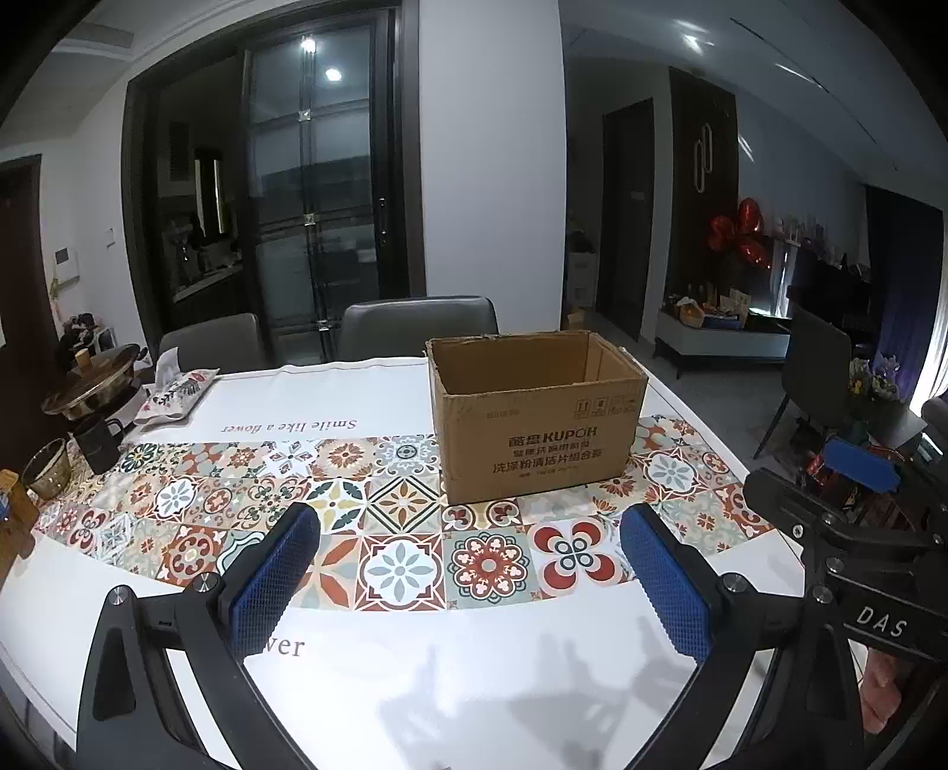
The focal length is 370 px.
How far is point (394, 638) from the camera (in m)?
0.279
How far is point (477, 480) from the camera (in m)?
0.406
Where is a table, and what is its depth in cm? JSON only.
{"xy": [474, 670], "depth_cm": 25.2}
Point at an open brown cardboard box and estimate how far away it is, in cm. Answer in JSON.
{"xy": [534, 427], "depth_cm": 37.9}
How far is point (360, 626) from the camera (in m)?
0.287
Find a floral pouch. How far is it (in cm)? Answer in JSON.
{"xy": [175, 394], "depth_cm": 57.9}
